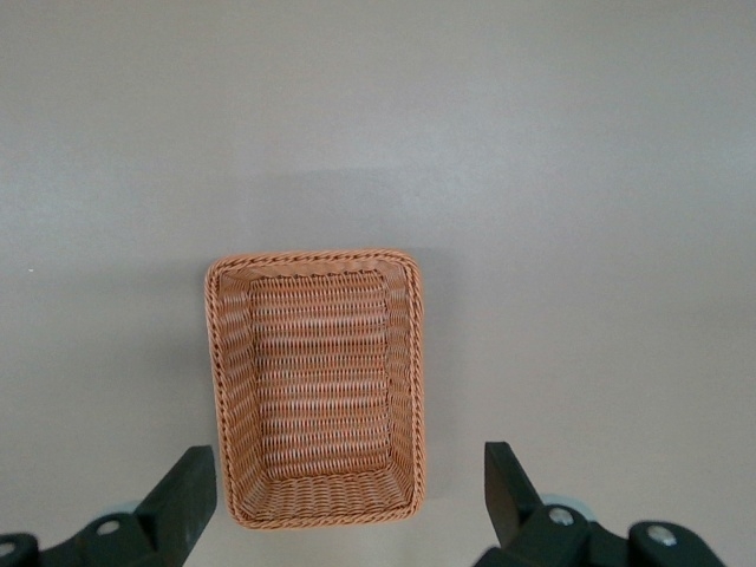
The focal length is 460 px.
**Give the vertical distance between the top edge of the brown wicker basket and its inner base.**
5.3 cm

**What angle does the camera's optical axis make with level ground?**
81 deg

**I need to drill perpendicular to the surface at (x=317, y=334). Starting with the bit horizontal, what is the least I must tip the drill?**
90 deg

